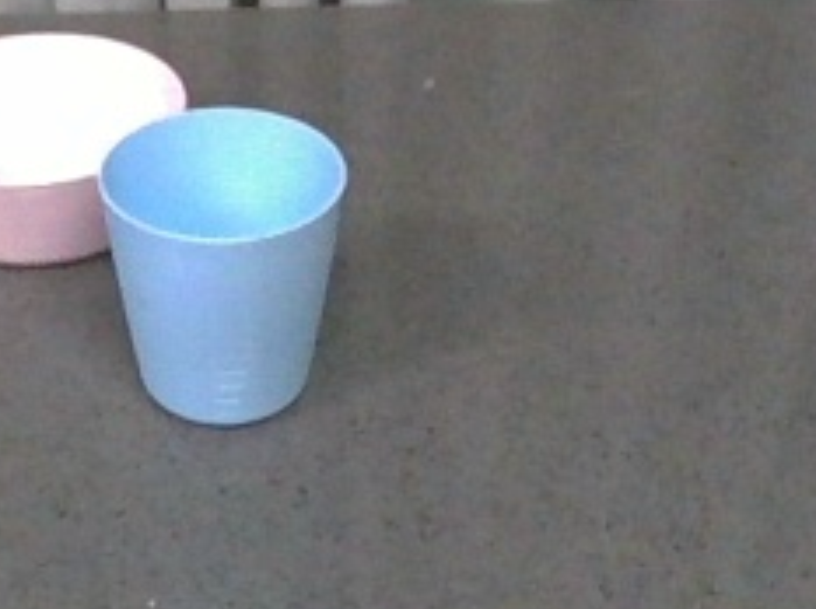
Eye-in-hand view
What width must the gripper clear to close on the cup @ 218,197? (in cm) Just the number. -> 6.3
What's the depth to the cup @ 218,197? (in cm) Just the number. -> 46.8
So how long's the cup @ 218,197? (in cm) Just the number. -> 10.3
